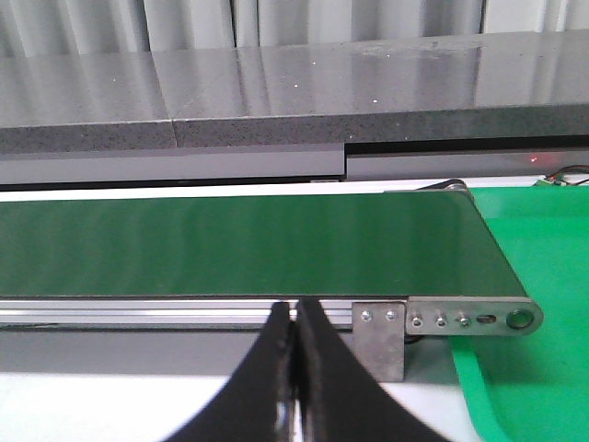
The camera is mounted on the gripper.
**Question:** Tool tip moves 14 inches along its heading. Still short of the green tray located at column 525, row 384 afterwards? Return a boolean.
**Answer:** false

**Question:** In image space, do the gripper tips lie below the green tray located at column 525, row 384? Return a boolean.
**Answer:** false

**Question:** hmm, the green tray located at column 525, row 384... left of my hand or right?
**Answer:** right

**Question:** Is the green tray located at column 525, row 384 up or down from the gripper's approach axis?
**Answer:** down

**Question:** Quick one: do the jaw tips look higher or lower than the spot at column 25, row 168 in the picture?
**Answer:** lower

